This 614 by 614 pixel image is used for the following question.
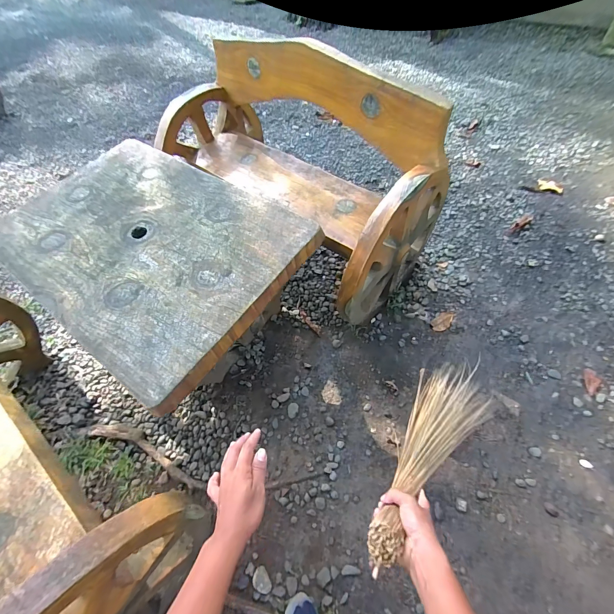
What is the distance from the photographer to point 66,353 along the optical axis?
60.48 inches

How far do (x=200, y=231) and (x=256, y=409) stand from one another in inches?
29.97

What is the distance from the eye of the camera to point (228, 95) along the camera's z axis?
156.1cm

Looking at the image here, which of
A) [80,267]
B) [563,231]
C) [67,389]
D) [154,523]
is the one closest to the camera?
[154,523]

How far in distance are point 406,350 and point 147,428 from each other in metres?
1.16

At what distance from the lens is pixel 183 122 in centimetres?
150.6

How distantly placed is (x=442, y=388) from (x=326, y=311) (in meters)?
0.73

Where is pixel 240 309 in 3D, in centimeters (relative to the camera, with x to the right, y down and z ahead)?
(-15.6, 0.6, 73.8)

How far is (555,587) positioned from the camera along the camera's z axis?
95.8cm

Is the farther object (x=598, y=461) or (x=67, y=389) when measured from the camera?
(x=67, y=389)

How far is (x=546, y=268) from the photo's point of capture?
1633 millimetres

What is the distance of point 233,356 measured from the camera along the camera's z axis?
1.39 metres

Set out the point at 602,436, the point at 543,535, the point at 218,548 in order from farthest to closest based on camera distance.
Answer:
the point at 602,436 → the point at 543,535 → the point at 218,548

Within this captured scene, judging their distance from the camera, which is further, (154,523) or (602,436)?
(602,436)

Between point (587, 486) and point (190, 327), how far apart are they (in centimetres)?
140.3

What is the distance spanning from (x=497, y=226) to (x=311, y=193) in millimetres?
1189

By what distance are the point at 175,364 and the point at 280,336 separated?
80.9 cm

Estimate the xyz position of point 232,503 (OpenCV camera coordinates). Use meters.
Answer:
(-0.097, 0.255, 0.407)

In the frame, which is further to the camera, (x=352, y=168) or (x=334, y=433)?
(x=352, y=168)

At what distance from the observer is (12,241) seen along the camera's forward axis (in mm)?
965

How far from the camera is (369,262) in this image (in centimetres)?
103.8

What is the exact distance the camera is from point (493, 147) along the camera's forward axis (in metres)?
2.36

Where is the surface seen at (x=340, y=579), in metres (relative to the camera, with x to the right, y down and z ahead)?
(0.104, 0.858, 0.987)
